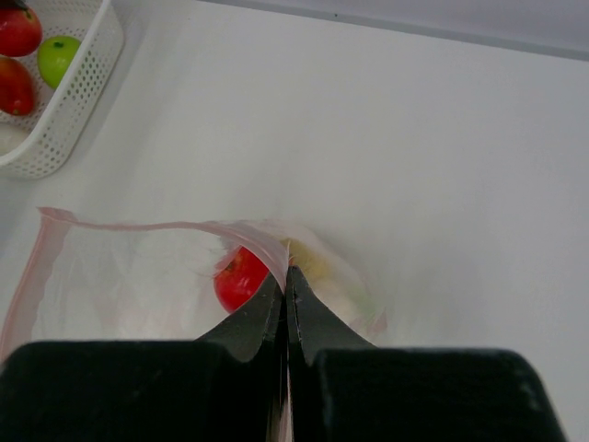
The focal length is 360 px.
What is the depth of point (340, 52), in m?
0.550
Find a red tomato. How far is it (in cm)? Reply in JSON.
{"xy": [17, 87], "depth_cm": 53.8}
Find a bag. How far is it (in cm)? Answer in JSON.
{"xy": [98, 281], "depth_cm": 45.0}
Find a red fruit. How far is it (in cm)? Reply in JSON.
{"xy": [21, 32], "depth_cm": 51.3}
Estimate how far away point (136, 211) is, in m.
0.493
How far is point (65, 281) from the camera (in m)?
0.456
